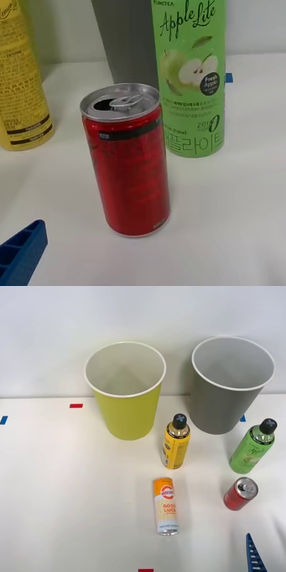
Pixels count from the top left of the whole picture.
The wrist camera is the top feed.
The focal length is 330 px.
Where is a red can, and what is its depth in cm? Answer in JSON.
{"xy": [126, 161], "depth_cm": 20.6}
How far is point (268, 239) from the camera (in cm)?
23.9
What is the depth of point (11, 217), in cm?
27.6
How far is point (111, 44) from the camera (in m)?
0.433
